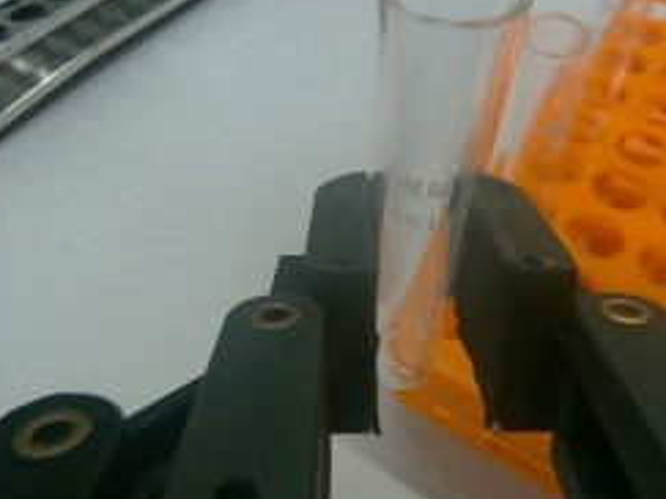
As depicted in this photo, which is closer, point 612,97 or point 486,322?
point 486,322

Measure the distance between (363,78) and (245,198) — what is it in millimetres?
100

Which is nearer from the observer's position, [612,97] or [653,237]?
[653,237]

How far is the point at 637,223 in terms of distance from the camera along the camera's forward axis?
17.4cm

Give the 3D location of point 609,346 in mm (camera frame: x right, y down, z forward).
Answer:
(31, 11, 65)

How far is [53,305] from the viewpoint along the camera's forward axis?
0.244 metres

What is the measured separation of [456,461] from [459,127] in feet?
0.469

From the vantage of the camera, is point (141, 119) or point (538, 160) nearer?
point (538, 160)

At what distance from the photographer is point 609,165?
0.189 m

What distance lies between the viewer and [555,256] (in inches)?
3.01

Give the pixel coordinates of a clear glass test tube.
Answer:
[437, 135]

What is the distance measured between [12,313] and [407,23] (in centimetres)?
23.0

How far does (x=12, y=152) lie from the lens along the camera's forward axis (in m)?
0.308

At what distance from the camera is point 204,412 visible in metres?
0.060

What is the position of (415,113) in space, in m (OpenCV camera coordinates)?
(0.010, -0.016, 0.071)

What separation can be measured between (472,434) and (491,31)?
0.130 m

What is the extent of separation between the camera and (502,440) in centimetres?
15.8

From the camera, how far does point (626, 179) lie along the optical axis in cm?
18.7
